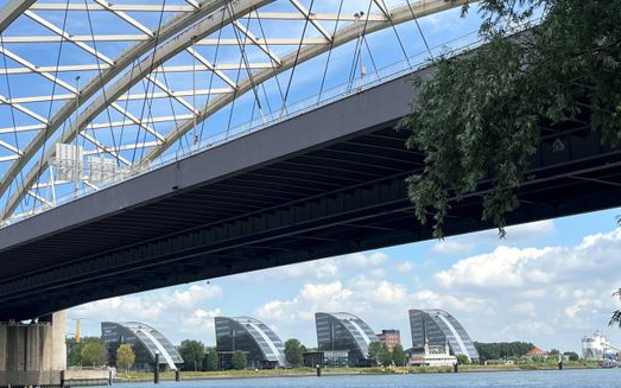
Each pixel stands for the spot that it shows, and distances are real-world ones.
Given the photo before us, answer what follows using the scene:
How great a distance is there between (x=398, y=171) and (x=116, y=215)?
53.7 ft

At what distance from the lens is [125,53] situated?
186ft

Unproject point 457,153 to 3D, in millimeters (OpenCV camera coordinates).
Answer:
(1910, -529, 13252)

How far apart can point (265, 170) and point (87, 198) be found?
1472 centimetres

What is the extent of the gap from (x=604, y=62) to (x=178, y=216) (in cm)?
3944

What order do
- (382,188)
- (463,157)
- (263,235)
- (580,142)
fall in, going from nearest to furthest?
(463,157) → (580,142) → (382,188) → (263,235)

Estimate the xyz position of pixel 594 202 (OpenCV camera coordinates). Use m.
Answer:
(11.16, 0.30, 40.46)

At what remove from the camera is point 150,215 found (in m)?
49.1

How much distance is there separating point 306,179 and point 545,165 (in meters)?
10.8

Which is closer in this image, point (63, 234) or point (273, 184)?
point (273, 184)

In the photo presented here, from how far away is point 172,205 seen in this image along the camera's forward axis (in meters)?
46.5

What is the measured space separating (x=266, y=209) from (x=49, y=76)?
2039 centimetres

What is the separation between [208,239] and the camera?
53666 mm

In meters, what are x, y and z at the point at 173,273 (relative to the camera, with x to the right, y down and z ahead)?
(-9.52, 5.52, 70.83)

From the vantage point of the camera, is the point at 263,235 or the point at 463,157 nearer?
the point at 463,157

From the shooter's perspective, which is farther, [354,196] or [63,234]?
[63,234]

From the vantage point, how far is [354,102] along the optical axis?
31.9 metres

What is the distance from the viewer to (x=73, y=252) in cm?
6195

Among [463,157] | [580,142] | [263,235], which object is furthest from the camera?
[263,235]

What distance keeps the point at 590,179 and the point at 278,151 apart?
36.2ft

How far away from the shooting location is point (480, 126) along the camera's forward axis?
475 inches

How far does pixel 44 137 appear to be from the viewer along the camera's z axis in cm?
6839

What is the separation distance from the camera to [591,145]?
102 ft
